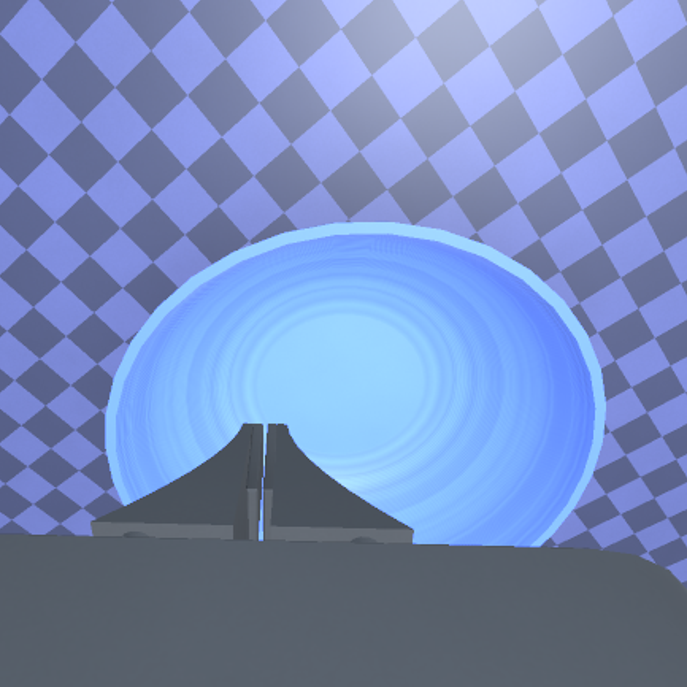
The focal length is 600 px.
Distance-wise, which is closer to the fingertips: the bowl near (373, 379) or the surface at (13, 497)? the bowl near (373, 379)
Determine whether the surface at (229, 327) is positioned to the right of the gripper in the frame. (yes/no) no
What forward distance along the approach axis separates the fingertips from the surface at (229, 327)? 64 mm
